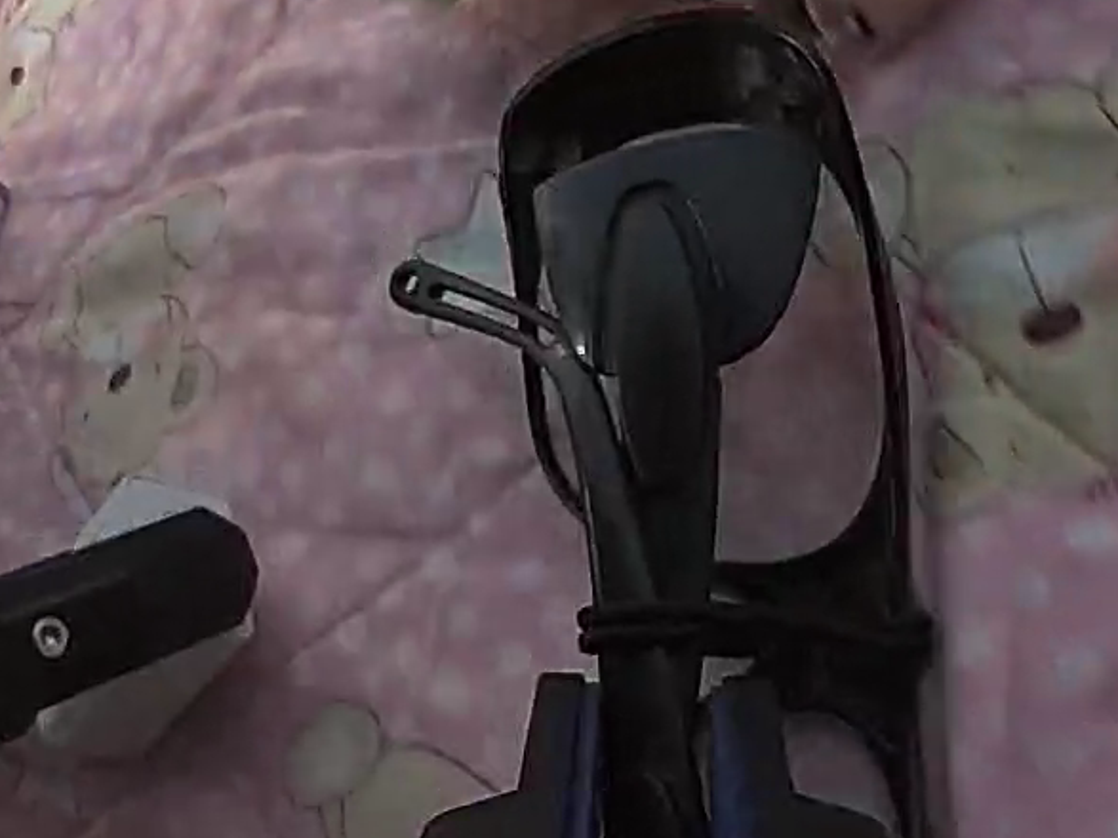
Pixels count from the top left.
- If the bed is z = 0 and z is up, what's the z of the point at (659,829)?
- approximately 3.1 centimeters
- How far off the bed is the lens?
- approximately 13.5 centimeters
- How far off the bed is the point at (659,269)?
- approximately 2.7 centimeters
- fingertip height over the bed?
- approximately 1.6 centimeters
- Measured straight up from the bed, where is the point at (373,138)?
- approximately 0.0 centimeters
